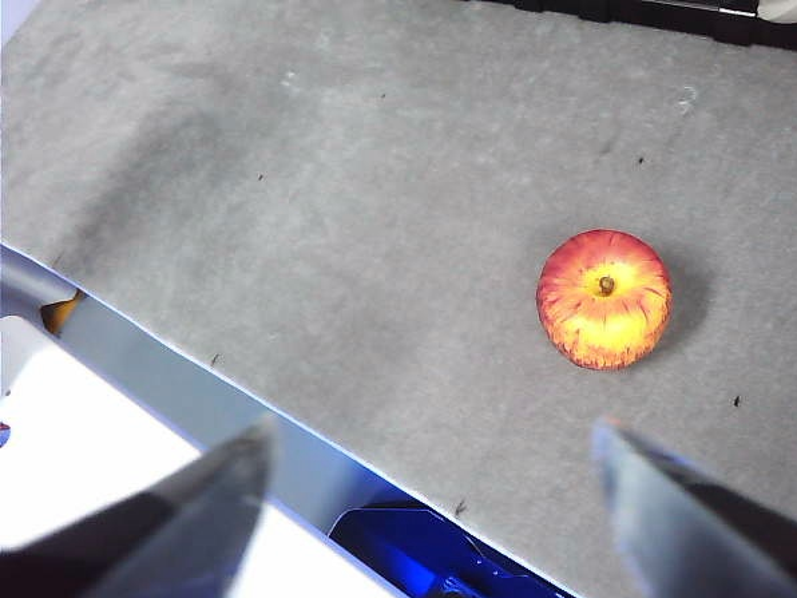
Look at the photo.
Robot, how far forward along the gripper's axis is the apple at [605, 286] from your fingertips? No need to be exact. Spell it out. Eighteen centimetres
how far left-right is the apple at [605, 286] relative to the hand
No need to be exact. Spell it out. Nine centimetres to the right
